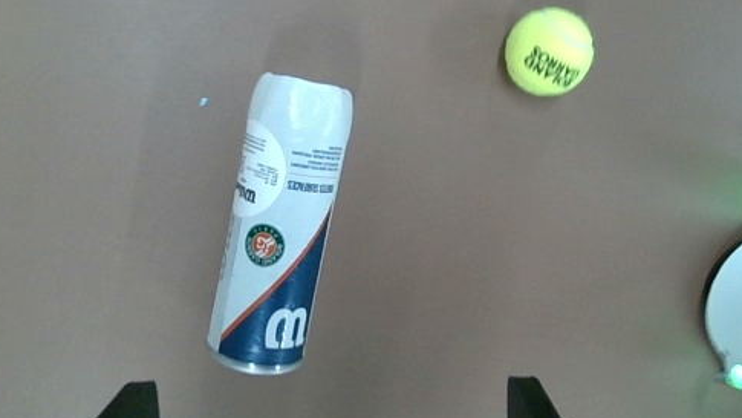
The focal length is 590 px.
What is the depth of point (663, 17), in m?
0.53
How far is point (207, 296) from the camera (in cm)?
48.3
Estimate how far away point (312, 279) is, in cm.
43.6
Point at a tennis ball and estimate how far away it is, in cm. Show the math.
Position in the image: (549, 43)
Endpoints: (505, 52), (592, 52)
Size in the image = 592 - 505 = 87 px
Real size ~ 6.6 cm
Depth = focal length * real size / size in the image = 590 * 6.6 / 87 = 44.8 cm
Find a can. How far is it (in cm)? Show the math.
Position in the image: (299, 123)
Endpoints: (254, 372), (307, 80)
Size in the image = sqrt((307 - 254)**2 + (372 - 80)**2) = 297 px
Real size ~ 21.0 cm
Depth = focal length * real size / size in the image = 590 * 21.0 / 297 = 41.7 cm
